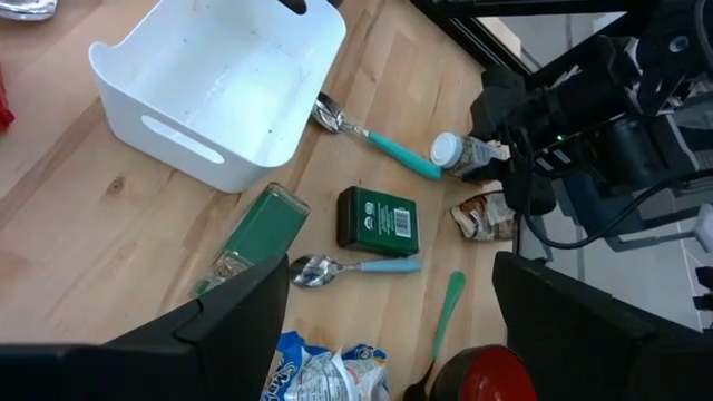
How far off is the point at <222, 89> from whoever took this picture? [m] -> Roughly 0.338 m.
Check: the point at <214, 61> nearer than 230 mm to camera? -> No.
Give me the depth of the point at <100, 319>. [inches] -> Roughly 9.4 in.
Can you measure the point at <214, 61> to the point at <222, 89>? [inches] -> Roughly 1.2 in.
